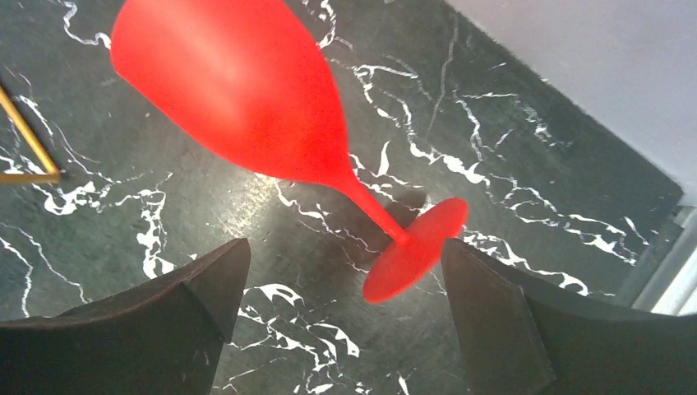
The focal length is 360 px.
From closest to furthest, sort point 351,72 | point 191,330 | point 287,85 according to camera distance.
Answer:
point 191,330 → point 287,85 → point 351,72

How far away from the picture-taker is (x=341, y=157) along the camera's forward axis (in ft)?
0.591

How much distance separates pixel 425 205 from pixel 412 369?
0.363 feet

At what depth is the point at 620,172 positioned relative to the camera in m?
0.244

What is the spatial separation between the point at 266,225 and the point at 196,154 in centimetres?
6.2

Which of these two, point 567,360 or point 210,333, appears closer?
point 567,360

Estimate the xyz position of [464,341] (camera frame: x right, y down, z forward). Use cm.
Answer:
(3.9, 4.8, 12.1)

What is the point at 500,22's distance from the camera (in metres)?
0.218

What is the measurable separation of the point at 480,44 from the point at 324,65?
4.82 inches

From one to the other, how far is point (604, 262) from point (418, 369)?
0.150 m

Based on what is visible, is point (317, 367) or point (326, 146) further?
point (317, 367)

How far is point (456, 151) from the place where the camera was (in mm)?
234

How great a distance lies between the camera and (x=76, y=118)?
21.4cm

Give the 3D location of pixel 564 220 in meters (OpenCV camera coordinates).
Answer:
(0.147, 0.014, 0.243)

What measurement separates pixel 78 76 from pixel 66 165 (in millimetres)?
54

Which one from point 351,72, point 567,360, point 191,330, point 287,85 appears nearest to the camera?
point 567,360

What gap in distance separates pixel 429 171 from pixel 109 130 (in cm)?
20.1

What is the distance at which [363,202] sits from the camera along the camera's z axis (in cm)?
19.1

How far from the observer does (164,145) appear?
0.219 metres

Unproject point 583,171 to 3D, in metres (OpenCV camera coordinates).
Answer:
(0.160, -0.020, 0.242)

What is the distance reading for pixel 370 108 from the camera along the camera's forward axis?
0.228m

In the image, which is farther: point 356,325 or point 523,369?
point 356,325

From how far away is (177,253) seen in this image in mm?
223
